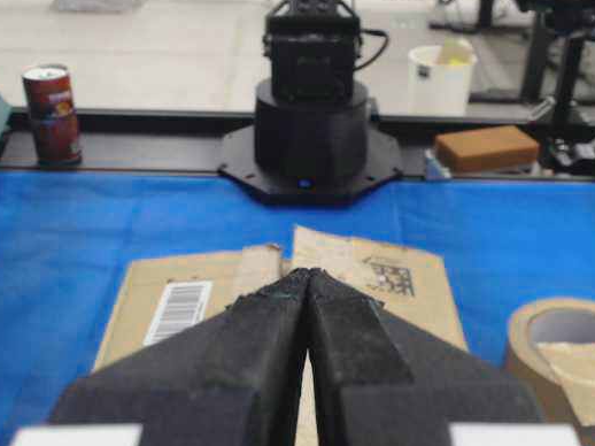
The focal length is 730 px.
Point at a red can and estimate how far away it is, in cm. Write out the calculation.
Position in the image: (51, 113)
Endpoints: (29, 120), (76, 112)
Apparent size = √((76 − 29)² + (120 − 112)²) = 48 px
True size ≈ 5.1 cm
Depth = focal length × true size / apparent size = 730 × 5.1 / 48 = 77.6 cm
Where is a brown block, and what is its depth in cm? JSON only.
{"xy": [485, 147], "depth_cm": 81.9}
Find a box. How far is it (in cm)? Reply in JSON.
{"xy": [178, 297], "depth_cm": 44.5}
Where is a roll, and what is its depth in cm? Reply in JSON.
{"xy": [584, 358], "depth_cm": 49.5}
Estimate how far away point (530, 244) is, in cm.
69.5
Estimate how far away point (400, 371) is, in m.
0.081
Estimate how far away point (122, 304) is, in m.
0.439
